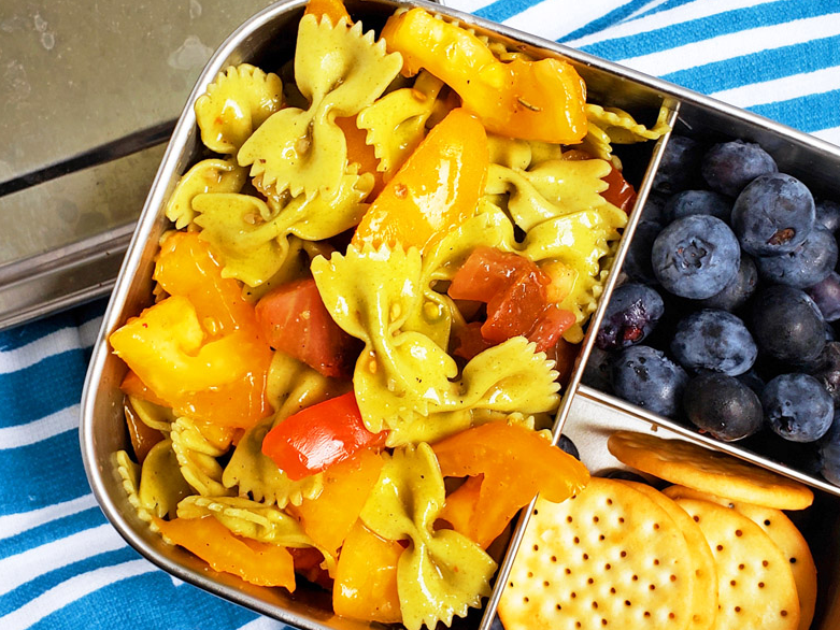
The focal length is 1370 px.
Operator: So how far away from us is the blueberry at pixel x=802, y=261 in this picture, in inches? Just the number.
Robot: 11.1
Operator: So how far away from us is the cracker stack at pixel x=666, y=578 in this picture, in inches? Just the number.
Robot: 11.5
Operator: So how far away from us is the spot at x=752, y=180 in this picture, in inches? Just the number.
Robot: 11.1
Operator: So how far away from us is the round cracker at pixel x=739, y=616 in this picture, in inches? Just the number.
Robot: 11.7
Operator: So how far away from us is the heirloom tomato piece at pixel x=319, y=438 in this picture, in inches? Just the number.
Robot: 10.1
